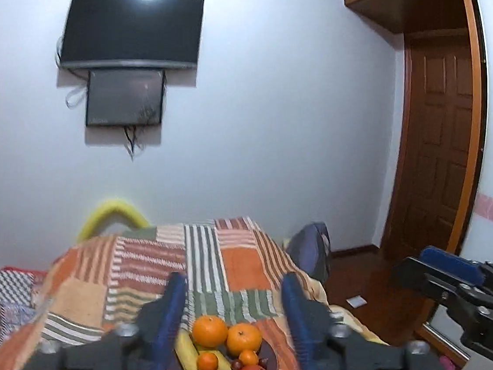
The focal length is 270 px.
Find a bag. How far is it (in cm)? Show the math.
Location: (308, 249)
Edge pixels: (298, 232), (330, 263)
Apparent span = √((330 − 298)² + (263 − 232)²) = 45 px
Physical span ≈ 29.3 cm
Depth = focal length × physical span / apparent span = 270 × 29.3 / 45 = 175.8 cm
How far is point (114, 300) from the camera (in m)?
0.539
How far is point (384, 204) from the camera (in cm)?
215.4
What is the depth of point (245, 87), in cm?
144.7
